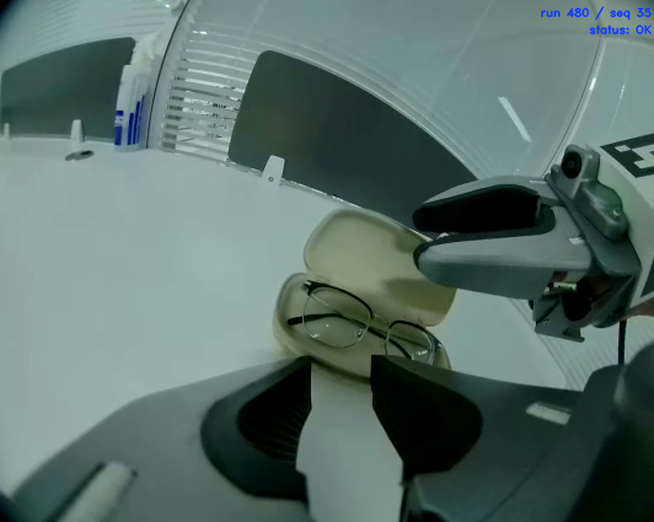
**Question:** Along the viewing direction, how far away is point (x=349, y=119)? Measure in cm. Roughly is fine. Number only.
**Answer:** 33

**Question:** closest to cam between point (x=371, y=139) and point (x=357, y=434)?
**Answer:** point (x=357, y=434)

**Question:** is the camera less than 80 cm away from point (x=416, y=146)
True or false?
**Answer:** True.

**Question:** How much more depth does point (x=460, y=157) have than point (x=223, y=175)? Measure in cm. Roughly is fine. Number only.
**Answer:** 9

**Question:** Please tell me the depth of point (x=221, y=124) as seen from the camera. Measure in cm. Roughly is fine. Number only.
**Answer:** 32

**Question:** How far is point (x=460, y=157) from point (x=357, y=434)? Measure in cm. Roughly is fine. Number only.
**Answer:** 65

